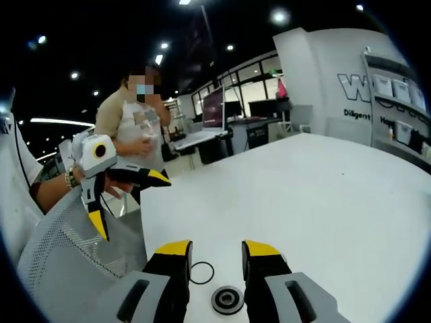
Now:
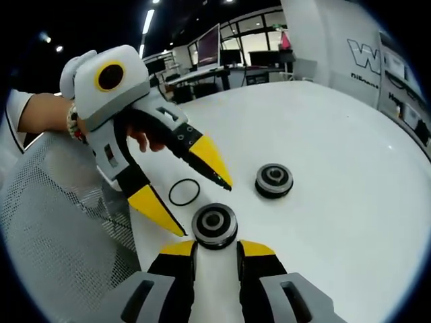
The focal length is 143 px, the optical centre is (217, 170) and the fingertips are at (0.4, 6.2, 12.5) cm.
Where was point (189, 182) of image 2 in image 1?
[205, 265]
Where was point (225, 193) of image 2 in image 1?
[234, 275]
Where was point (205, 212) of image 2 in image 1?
[221, 293]
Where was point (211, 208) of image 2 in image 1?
[226, 289]
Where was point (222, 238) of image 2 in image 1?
[234, 309]
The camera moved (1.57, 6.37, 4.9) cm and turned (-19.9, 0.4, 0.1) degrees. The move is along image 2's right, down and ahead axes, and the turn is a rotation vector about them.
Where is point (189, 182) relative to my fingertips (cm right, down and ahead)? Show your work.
Match in image 1: (205, 265)
Lens distortion: too large to triangulate
Estimated depth: about 19.1 cm
Right of the camera = (x - centre x) * depth / focal length = (189 - 217) * 19.1 / 143 = -3.7 cm
Down from the camera = (y - centre y) * depth / focal length = (182 - 170) * 19.1 / 143 = 1.6 cm
Offset = (right, down, depth) - fingertips = (-3.7, 1.6, 19.1) - (0.4, 6.2, 12.5) = (-4.1, -4.6, 6.6) cm
Would closing now pinch that exact spot? no
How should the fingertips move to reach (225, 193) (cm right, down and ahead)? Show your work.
Match in image 1: (234, 275)
Lens distortion: too large to triangulate
Estimated depth: about 16.8 cm
Right of the camera = (x - centre x) * depth / focal length = (225 - 217) * 16.8 / 143 = 0.9 cm
Down from the camera = (y - centre y) * depth / focal length = (193 - 170) * 16.8 / 143 = 2.7 cm
Offset = (right, down, depth) - fingertips = (0.9, 2.7, 16.8) - (0.4, 6.2, 12.5) = (0.5, -3.5, 4.3) cm
Would closing now pinch that exact spot? no
